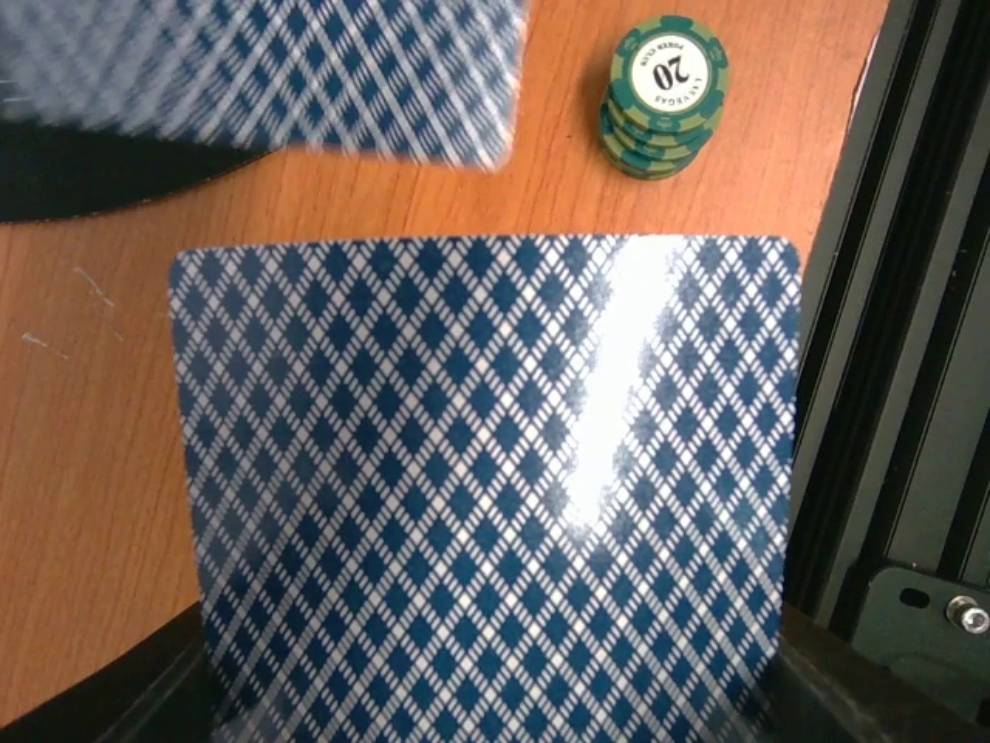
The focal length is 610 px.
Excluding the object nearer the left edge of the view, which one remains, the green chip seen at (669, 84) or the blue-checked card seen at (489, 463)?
the green chip
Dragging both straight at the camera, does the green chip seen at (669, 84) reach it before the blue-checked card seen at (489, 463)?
no
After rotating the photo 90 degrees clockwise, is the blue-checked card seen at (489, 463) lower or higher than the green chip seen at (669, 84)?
higher
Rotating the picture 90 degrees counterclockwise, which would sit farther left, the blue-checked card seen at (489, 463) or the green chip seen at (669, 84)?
the green chip
